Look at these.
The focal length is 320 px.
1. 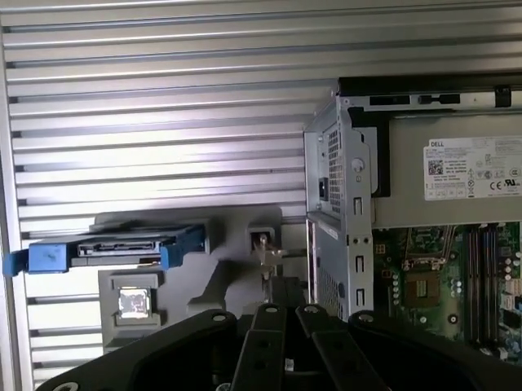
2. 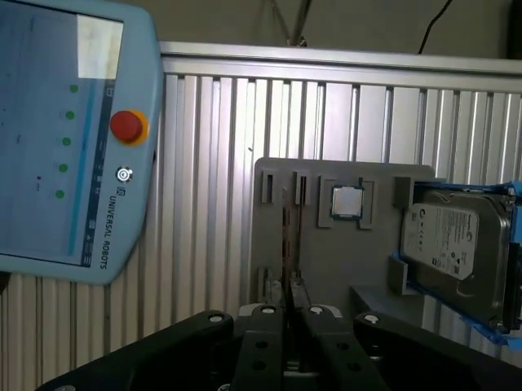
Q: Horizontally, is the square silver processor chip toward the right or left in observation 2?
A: right
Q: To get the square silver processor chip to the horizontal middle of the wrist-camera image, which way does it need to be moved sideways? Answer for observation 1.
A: right
